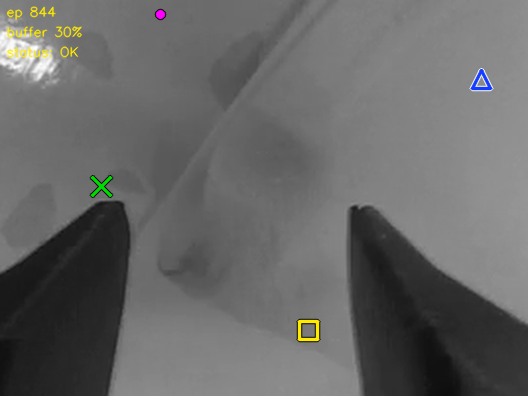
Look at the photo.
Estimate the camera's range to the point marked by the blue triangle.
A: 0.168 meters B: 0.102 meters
A
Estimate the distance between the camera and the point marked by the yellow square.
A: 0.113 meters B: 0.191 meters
B
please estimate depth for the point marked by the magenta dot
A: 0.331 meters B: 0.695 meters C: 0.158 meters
C
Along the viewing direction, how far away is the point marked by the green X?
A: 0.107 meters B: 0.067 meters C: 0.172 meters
C
